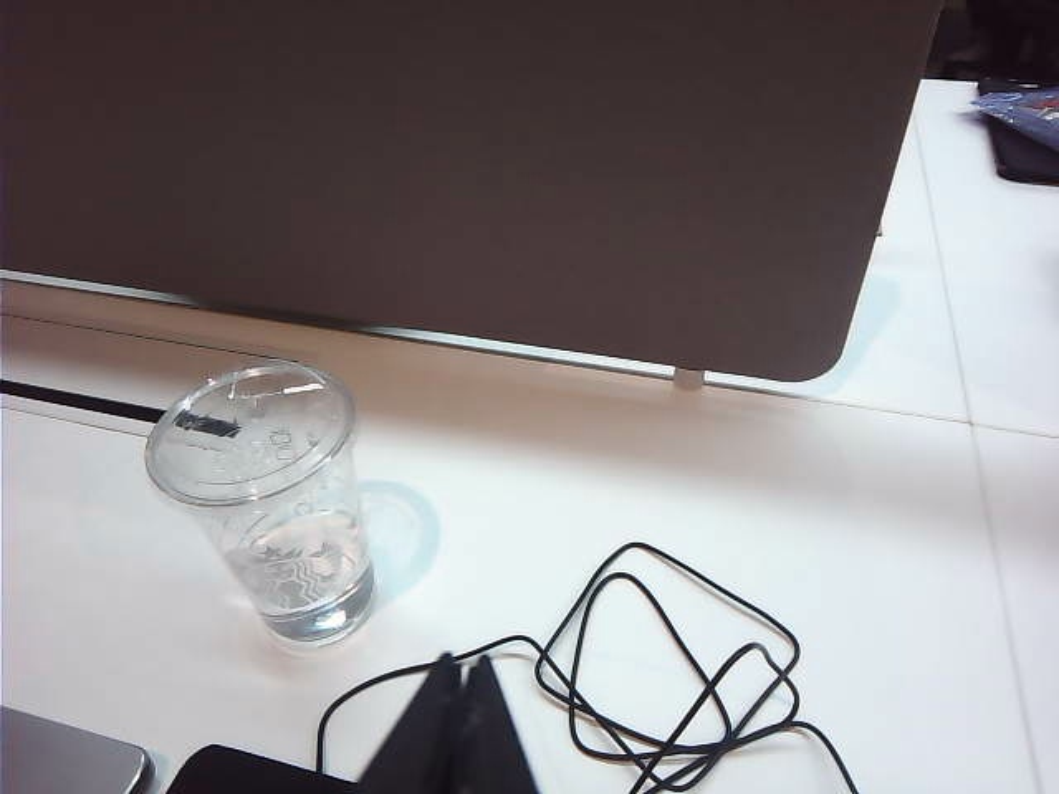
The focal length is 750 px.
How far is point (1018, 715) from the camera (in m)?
0.384
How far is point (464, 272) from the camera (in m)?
0.548
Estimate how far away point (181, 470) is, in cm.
33.8
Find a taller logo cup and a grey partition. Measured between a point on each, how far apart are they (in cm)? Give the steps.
Taller logo cup: at (272, 495), depth ≈ 33.2 cm
Grey partition: at (497, 164), depth ≈ 47.4 cm
Difference across the image ≈ 21.0 cm
Depth difference = 47.4 − 33.2 = 14.2 cm
Total distance = √(difference across the image² + depth difference²) = √(21.0² + 14.2²) = 25.4 cm
